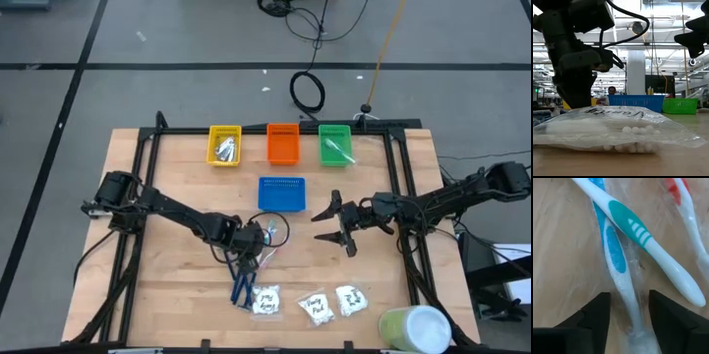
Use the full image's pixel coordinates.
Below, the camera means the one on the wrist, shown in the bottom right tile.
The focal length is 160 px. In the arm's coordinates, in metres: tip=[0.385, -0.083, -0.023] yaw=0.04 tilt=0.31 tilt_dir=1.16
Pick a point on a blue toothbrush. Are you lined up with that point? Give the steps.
Blue toothbrush: pixel (614, 261)
Going straight down, the gripper lands at: (628, 295)
Gap right in the image ≈ -0.013 m
Gap up in the image ≈ 0.024 m
Image right, in the arm's axes = (cos(yaw), sin(yaw)) = (cos(0.04), sin(0.04)) = (0.999, 0.040)
Image up, in the arm's axes = (-sin(yaw), cos(yaw)) = (-0.040, 0.999)
Move = gap right × image right + gap up × image up = -0.013 × (0.999, 0.040) + 0.024 × (-0.040, 0.999) = (-0.014, 0.023) m
Target = tip + move = (0.385, -0.083) + (-0.014, 0.023) = (0.371, -0.060) m
Distance to move = √((-0.014)² + 0.023²) = 0.027 m
Lined up (within 0.02 m)? 0.027 ≥ 0.02, so no
